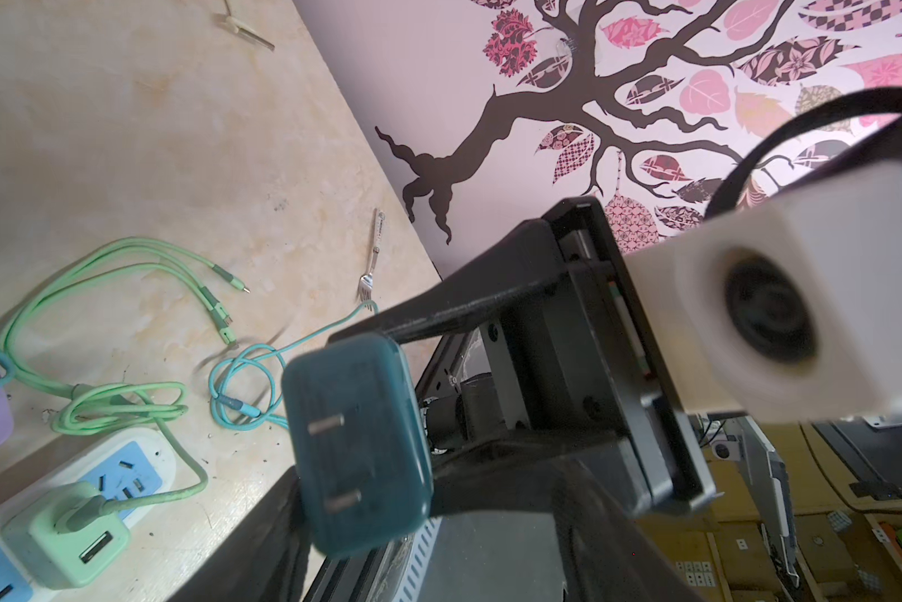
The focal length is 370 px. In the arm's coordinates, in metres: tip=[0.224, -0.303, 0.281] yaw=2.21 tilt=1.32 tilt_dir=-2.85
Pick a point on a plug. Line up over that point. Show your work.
Plug: pixel (66, 548)
Going straight down, the gripper lands at: (429, 487)
Gap right in the image ≈ -0.018 m
Gap up in the image ≈ -0.002 m
Image right, in the arm's axes = (cos(yaw), sin(yaw)) = (cos(2.21), sin(2.21)) = (-0.597, 0.803)
Image up, in the arm's axes = (-sin(yaw), cos(yaw)) = (-0.803, -0.597)
Move = gap right * image right + gap up * image up = -0.018 * (-0.597, 0.803) + (-0.002) * (-0.803, -0.597) = (0.012, -0.013) m
New position = tip + move = (0.224, -0.303) + (0.012, -0.013) = (0.236, -0.316) m
Length of the move = sqrt(0.012^2 + (-0.013)^2) = 0.018 m
Lined up before moving (within 0.02 m)? 0.018 < 0.02, so yes
